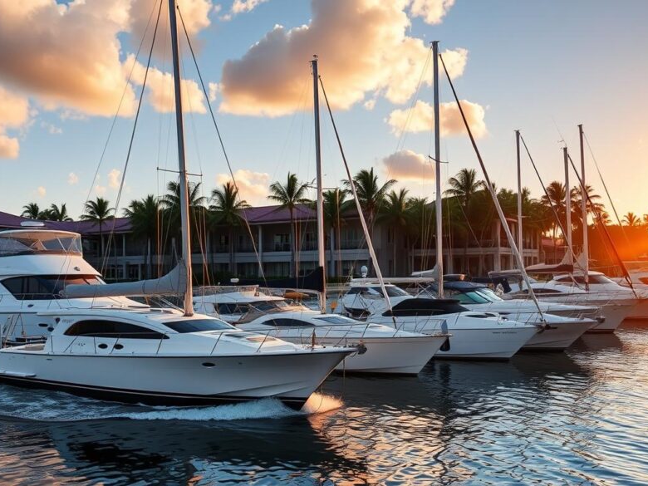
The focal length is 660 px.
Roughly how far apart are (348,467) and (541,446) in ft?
11.6

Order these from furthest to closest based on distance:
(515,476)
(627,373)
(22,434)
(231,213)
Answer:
(231,213)
(627,373)
(22,434)
(515,476)

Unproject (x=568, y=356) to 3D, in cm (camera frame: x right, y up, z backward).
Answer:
(839, -391, -2257)

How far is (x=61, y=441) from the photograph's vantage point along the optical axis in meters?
12.0

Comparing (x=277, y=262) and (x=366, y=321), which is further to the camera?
(x=277, y=262)

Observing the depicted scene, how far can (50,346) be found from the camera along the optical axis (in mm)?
15633

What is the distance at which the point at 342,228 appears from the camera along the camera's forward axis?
6312cm

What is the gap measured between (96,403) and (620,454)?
35.0ft

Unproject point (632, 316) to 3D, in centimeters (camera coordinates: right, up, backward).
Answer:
(1655, -392, -3527)

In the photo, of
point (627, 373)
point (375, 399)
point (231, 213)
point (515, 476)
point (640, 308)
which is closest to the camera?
point (515, 476)

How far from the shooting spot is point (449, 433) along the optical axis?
12.5 m

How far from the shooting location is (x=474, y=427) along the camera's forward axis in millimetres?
12938

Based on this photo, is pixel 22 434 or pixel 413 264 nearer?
pixel 22 434

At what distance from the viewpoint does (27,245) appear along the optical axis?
1042 inches

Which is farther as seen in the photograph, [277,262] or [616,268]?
[277,262]

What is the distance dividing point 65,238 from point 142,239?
41.1m

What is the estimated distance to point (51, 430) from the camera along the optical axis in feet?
41.9

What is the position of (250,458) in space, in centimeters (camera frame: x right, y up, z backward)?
(-123, -360, -1101)

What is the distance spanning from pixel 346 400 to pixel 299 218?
4613cm

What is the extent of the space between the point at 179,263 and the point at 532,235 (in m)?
62.5

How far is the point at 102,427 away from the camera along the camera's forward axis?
1292 centimetres

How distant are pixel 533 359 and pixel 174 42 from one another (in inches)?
590

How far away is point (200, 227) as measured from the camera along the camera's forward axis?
2440 inches
